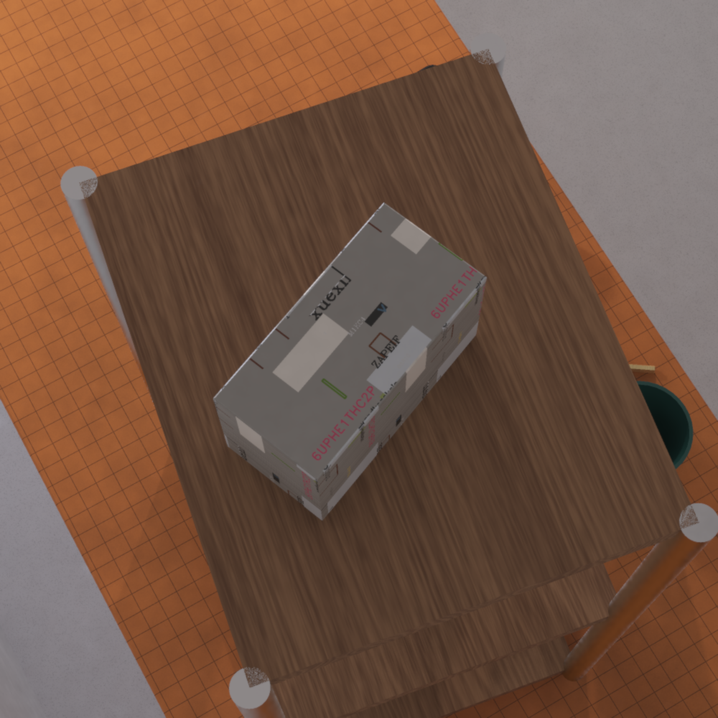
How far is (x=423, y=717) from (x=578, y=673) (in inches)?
4.95

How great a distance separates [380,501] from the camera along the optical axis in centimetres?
78.5

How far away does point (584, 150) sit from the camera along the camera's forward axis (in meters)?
2.163

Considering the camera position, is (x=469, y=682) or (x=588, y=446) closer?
(x=588, y=446)

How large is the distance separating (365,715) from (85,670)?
78.7 centimetres

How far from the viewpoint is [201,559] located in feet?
4.243

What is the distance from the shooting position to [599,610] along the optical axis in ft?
3.325

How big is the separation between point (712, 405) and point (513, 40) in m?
0.587

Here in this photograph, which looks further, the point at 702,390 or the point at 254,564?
the point at 702,390

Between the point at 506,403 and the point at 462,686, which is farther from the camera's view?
the point at 462,686

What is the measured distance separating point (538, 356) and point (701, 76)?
4.901ft

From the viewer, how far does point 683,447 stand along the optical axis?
1.237 meters

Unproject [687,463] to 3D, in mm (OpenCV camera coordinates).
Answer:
(273, 87, 1317)

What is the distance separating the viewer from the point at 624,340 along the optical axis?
4.439ft

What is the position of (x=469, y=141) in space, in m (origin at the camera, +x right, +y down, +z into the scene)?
(0.059, -0.117, 0.850)

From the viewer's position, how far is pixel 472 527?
2.562 feet

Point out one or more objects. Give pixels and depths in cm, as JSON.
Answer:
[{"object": "box", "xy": [351, 360], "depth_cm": 72.4}]

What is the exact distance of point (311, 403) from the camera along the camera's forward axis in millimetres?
718
